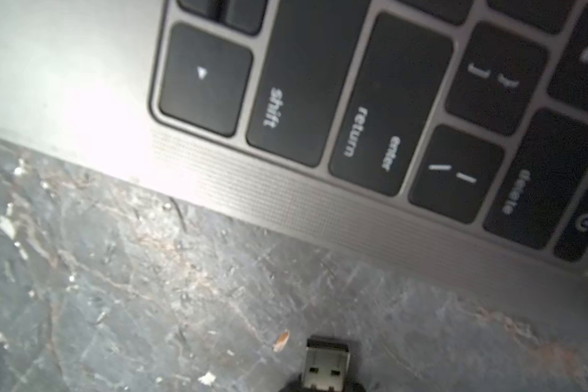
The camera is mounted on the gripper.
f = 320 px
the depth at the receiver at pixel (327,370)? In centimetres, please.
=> Roughly 9.2 cm from the viewpoint.
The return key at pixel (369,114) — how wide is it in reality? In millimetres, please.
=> It measures about 17 mm.
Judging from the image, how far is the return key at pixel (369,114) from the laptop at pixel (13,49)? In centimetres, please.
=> They're about 7.9 cm apart.
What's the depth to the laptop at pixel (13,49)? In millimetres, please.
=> Its depth is about 70 mm.
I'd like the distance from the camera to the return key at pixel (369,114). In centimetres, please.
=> I'd estimate 7.0 cm.
